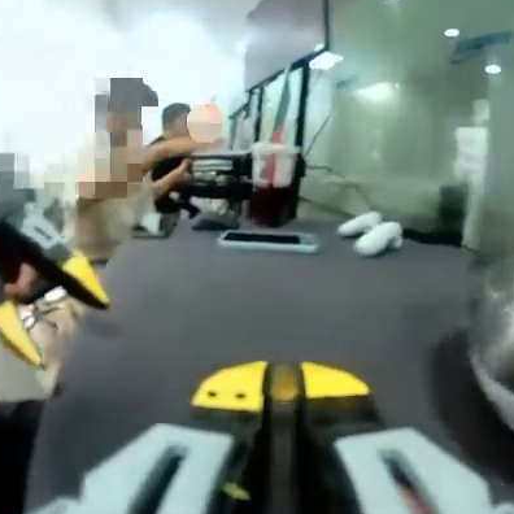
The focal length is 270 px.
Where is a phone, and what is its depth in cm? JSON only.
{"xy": [242, 239], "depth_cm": 46.3}
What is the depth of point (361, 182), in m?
0.990
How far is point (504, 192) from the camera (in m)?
0.455
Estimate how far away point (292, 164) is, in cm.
58.4
